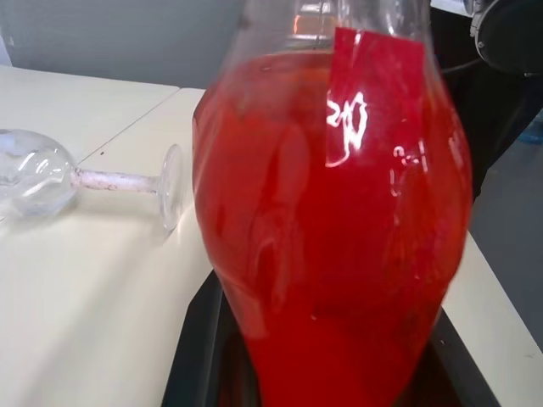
Q1. Which has the larger distance to the camera, the spot at (84, 317) or the spot at (107, 164)?
A1. spot at (107, 164)

Q2. By what amount is the spot at (130, 258) deeper than the spot at (237, 350)? Report lengths in centimeters. Just the number.
A2. 17.9

Q3. I need to know which is nearer the camera, the spot at (148, 109) or the spot at (152, 191).
A3. spot at (152, 191)

Q4. Tell me the distance from the viewpoint to the spot at (244, 343). Report lengths in centimeters. Just the number.
A4. 6.1

Q5. I want to know how far the spot at (107, 164) is from the spot at (84, 317). Report lengths in centimeters. Just the number.
A5. 18.6

